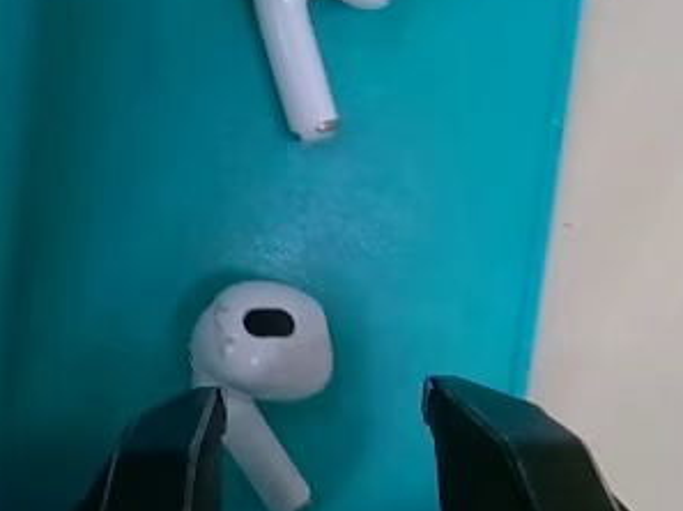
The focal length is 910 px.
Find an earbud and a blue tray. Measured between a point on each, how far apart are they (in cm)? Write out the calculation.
Earbud: pixel (261, 348), depth ≈ 11.5 cm
Blue tray: pixel (83, 206), depth ≈ 11.5 cm
Difference across the image ≈ 2.9 cm
Depth difference = 11.5 − 11.5 = 0.0 cm
Straight-line distance = √(difference across the image² + depth difference²) = √(2.9² + 0.0²) = 2.9 cm
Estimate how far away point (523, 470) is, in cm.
7.3
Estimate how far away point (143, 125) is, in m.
0.116
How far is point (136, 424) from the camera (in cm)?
8.3
